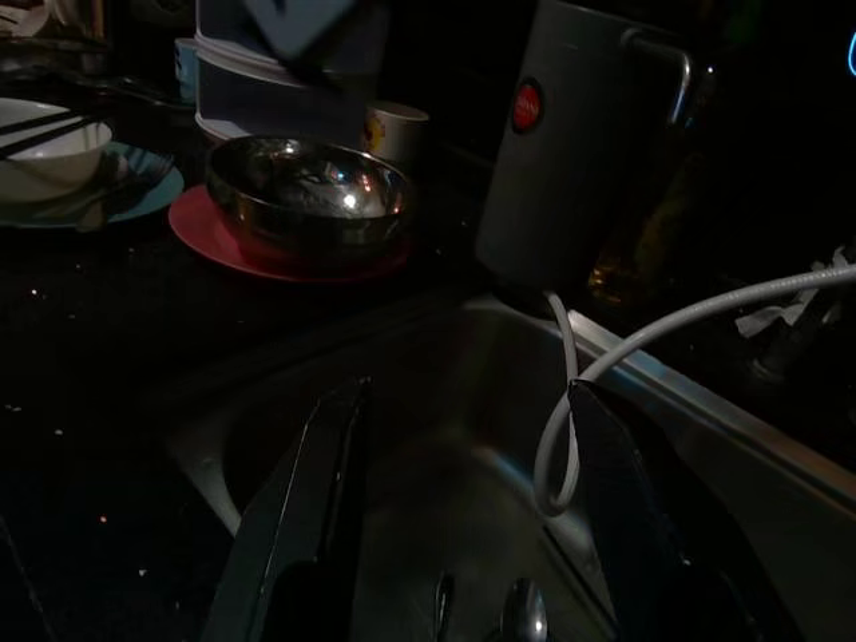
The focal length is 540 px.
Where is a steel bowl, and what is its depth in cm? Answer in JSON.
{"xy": [323, 181], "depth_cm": 48.9}
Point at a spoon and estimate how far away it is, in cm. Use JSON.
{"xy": [524, 611], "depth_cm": 46.0}
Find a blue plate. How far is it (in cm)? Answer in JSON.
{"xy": [167, 190], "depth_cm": 51.3}
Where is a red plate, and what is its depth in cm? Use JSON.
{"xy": [194, 217], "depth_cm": 48.0}
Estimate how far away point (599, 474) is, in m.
0.093
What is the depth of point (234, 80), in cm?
66.0
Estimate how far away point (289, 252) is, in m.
0.410
